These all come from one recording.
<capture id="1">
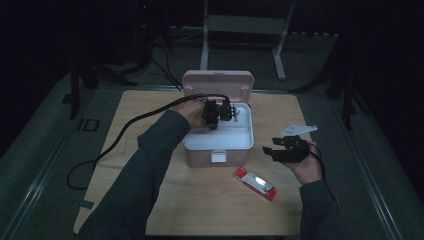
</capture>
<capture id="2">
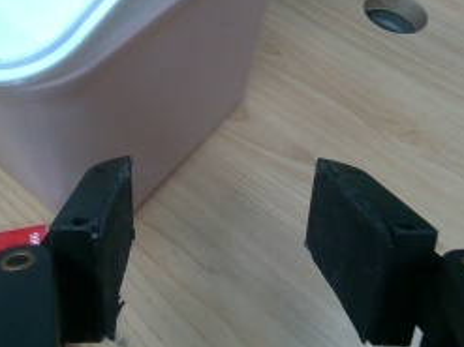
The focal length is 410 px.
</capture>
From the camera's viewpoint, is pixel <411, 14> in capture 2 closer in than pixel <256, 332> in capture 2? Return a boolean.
false
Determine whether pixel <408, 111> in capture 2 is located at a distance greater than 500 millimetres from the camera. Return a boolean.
false
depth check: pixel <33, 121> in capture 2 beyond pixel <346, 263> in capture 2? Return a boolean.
true
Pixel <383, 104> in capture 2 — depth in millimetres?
291
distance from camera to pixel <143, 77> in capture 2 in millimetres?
143
